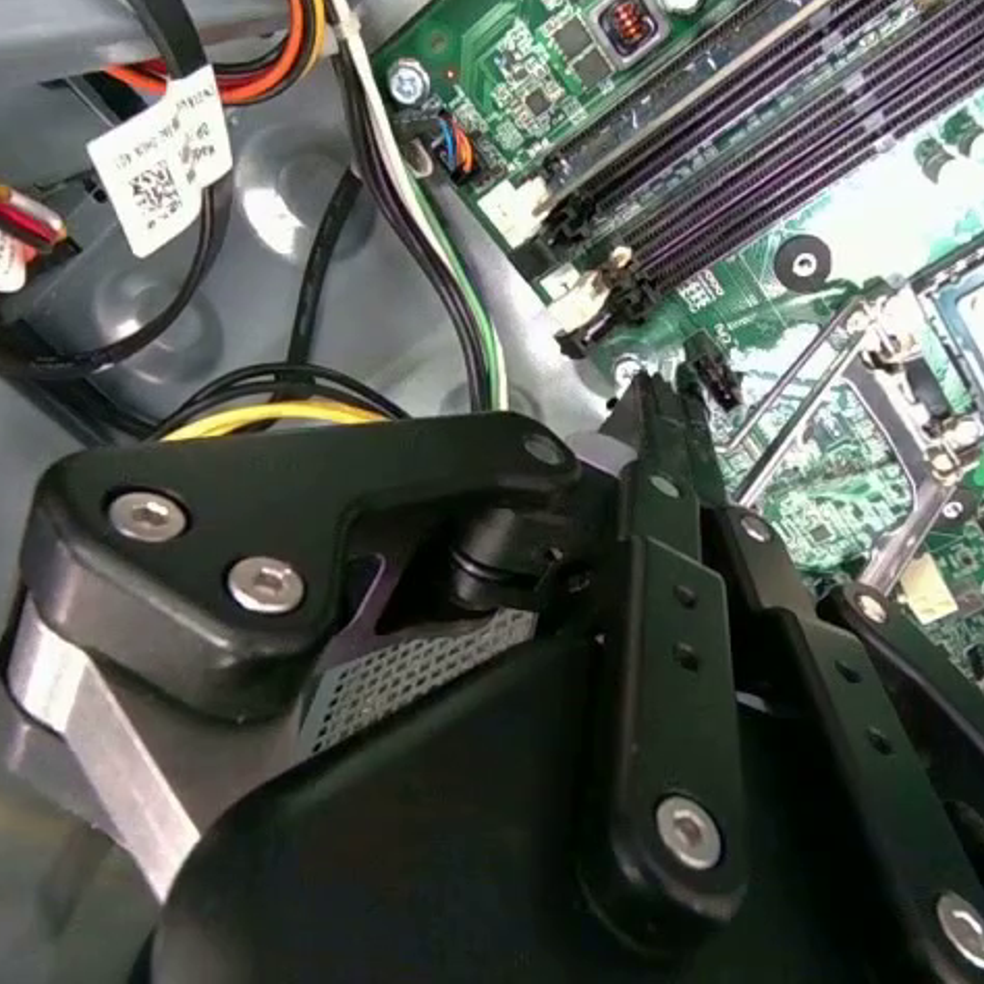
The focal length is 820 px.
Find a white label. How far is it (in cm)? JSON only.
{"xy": [156, 158], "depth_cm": 8.9}
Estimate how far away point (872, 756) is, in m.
0.082
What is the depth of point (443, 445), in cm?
10.3
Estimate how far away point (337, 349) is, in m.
0.196
